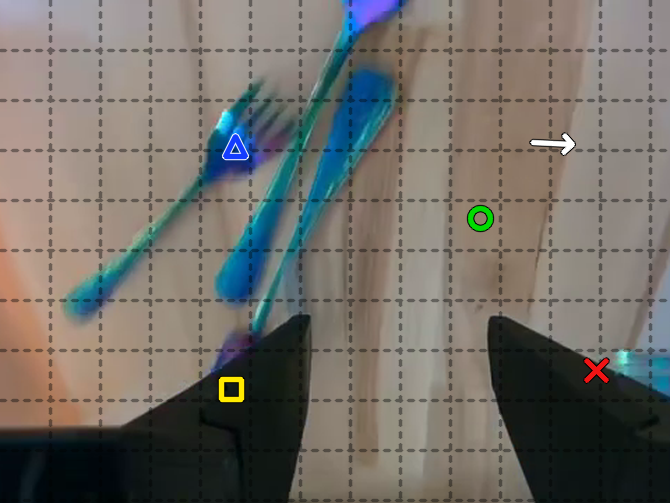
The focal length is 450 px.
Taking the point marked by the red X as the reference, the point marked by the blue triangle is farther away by 11.9cm.
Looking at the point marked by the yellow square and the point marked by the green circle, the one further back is the point marked by the green circle.
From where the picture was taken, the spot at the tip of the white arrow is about 16.7cm away.
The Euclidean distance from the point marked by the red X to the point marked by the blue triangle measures 16.0cm.
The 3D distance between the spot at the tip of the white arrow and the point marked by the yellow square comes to 15.7cm.
